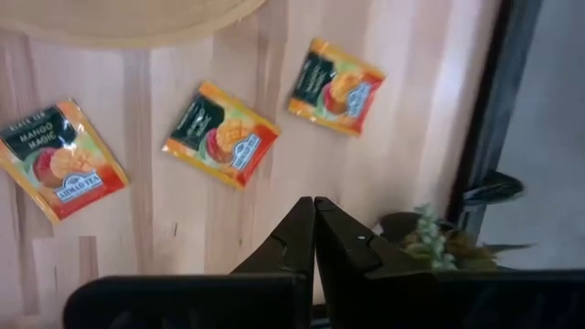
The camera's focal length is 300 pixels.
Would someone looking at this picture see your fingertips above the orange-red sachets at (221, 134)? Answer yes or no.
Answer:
No.
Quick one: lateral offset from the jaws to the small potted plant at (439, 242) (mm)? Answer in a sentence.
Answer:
Lining my fingers up with the small potted plant at (439, 242) takes a sideways move of 120 mm right.
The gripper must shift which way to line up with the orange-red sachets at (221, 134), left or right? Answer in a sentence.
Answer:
Compared with the jaws, the orange-red sachets at (221, 134) is off to the left.
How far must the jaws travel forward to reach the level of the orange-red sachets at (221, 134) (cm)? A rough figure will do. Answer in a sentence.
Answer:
Looking down the gripper's axis, the fingertips are behind the orange-red sachets at (221, 134) by 15 cm.
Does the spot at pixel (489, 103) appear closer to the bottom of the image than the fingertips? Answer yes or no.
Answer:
No.
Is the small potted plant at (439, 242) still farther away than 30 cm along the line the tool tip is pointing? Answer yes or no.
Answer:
no
